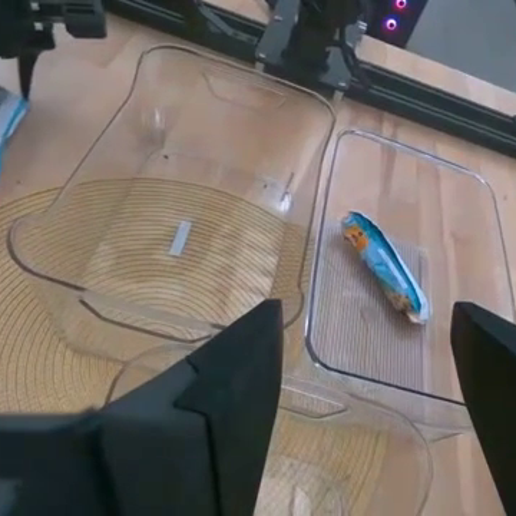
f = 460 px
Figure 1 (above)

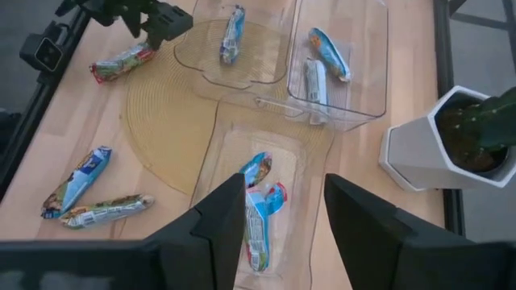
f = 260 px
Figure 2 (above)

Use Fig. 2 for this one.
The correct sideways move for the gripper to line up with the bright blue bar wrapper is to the left.
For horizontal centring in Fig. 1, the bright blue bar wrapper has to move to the left.
